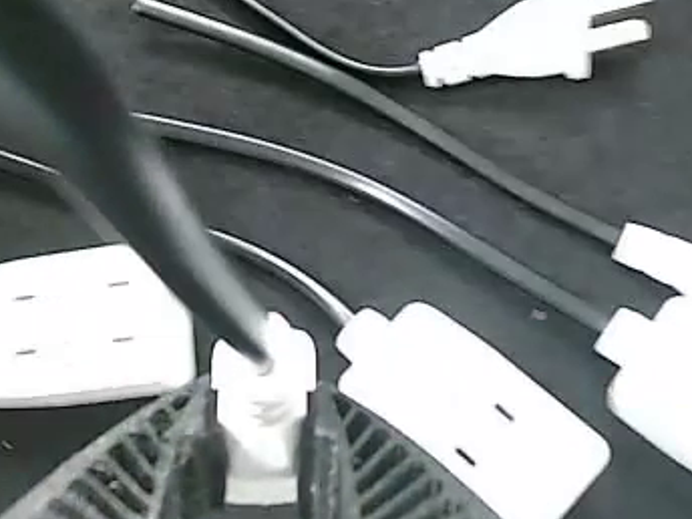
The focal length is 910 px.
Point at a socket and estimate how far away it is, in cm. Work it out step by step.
Location: (477, 411)
Opposite edges: (355, 319), (576, 497)
Size in pixels = √((576 - 355)² + (497 - 319)²) = 284 px
Actual size ≈ 5.5 cm
Distance = focal length · actual size / size in pixels = 910 · 5.5 / 284 = 17.6 cm
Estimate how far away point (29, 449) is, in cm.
20.2
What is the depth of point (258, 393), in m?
0.122
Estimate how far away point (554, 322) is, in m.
0.205
